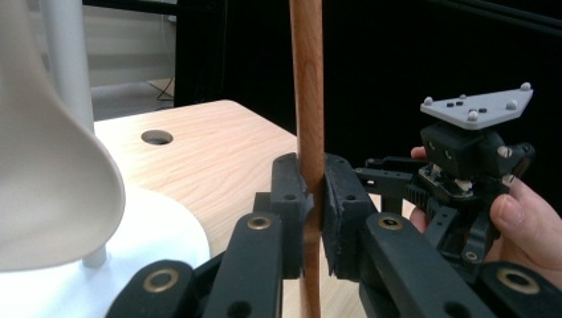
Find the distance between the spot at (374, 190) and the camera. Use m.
approximately 0.241 m
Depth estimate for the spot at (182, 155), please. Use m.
approximately 0.455 m
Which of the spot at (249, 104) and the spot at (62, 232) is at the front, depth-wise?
the spot at (62, 232)
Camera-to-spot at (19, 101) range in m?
approximately 0.131 m
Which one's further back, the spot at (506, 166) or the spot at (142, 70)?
the spot at (142, 70)
